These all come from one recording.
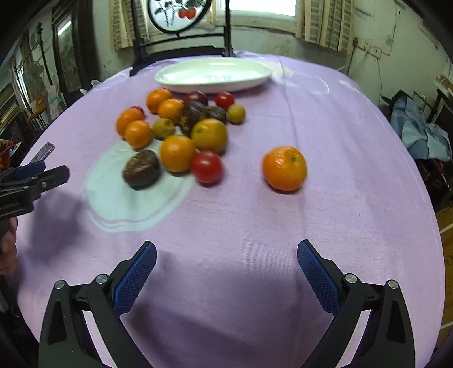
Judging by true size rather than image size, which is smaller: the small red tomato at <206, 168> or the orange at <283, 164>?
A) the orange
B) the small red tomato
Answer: B
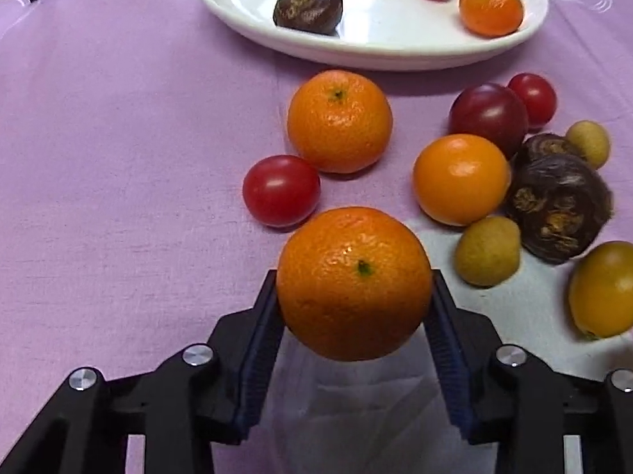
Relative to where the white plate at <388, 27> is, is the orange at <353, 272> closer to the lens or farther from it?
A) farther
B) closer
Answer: B
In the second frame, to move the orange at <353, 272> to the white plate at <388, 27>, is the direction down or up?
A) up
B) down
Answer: A
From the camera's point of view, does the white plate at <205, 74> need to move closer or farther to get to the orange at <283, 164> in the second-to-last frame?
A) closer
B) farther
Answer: A
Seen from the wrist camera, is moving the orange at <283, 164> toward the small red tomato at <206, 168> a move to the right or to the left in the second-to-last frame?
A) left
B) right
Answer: A
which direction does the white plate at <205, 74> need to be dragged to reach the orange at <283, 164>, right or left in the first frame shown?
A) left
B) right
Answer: B
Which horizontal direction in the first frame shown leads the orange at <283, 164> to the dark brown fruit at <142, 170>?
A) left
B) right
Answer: A
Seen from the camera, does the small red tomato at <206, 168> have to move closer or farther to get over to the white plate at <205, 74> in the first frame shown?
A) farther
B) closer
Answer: A
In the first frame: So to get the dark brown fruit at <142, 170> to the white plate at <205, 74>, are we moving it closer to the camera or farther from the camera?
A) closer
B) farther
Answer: B
